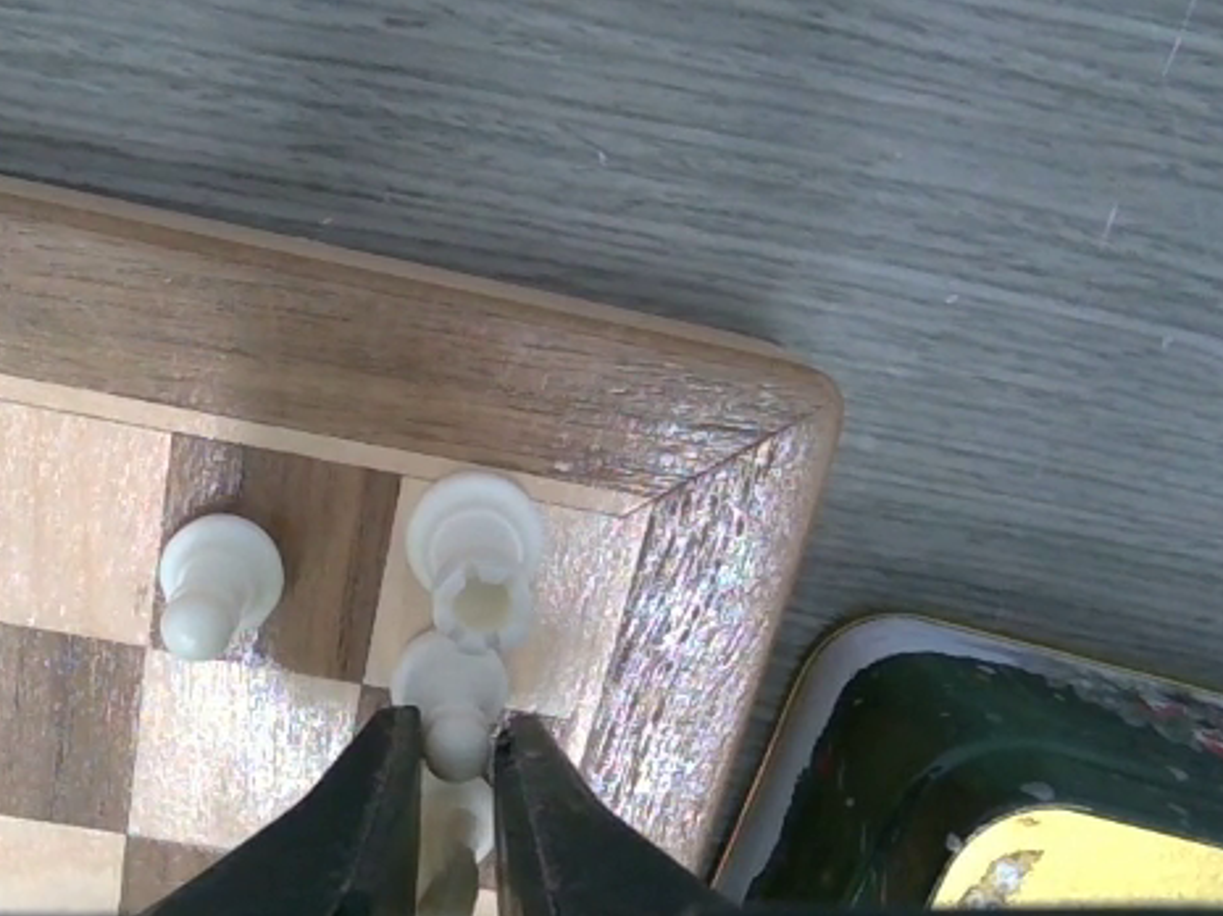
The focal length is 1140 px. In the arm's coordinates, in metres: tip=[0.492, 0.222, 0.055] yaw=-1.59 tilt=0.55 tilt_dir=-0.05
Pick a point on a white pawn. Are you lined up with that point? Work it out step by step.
White pawn: pixel (219, 559)
Spot straight below the gripper: (449, 736)
Gap right in the picture ~ -0.029 m
Gap up in the picture ~ 0.022 m
Picture right, in the arm's axes = (cos(yaw), sin(yaw)) = (cos(-1.59), sin(-1.59)) = (-0.019, -1.000)
Picture up, in the arm's axes = (-sin(yaw), cos(yaw)) = (1.000, -0.019)
Move = gap right * picture right + gap up * picture up = -0.029 * (-0.019, -1.000) + 0.022 * (1.000, -0.019) = (0.023, 0.029) m
Target = tip + move = (0.492, 0.222) + (0.023, 0.029) = (0.515, 0.251) m
Length of the move = sqrt(0.023**2 + 0.029**2) = 0.037 m
Lined up (within 0.02 m)? 0.037 >= 0.02, so no
